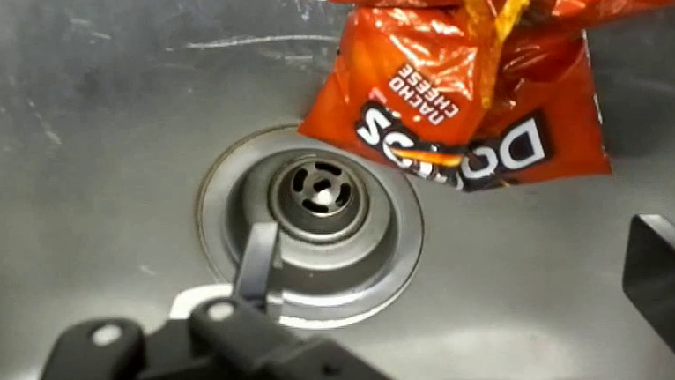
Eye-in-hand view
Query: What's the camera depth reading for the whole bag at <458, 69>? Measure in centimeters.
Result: ~22.5 cm
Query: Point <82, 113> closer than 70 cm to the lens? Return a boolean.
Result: True
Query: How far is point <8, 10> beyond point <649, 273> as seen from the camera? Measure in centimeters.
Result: ~12.5 cm
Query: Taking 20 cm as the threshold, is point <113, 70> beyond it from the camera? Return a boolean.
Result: True
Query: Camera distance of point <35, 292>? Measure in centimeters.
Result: ~34.6 cm
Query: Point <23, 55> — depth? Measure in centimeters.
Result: ~28.8 cm
